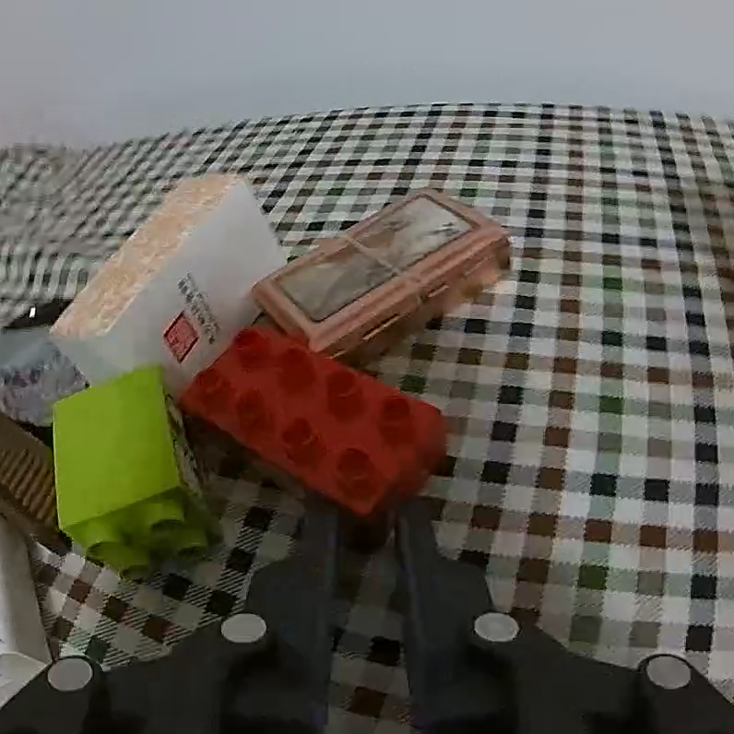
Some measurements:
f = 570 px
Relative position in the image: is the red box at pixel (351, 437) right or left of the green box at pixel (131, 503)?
right
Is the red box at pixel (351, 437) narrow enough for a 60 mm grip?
yep
